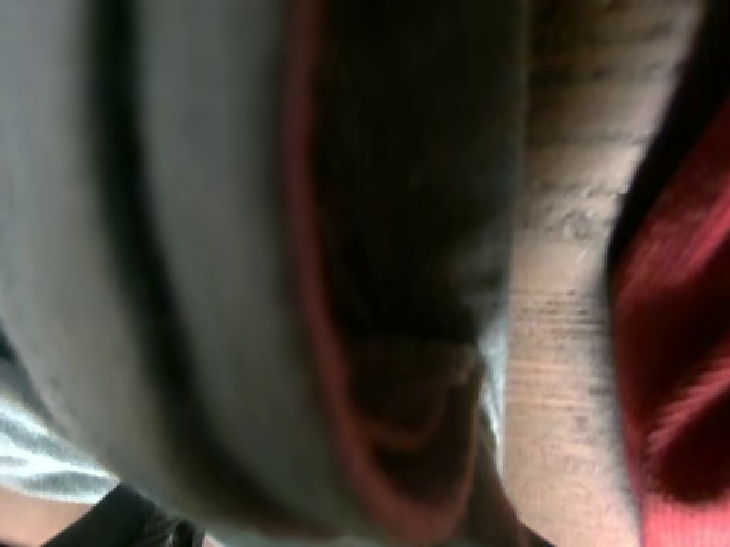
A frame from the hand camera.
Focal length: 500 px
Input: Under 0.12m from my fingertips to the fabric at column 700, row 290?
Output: yes
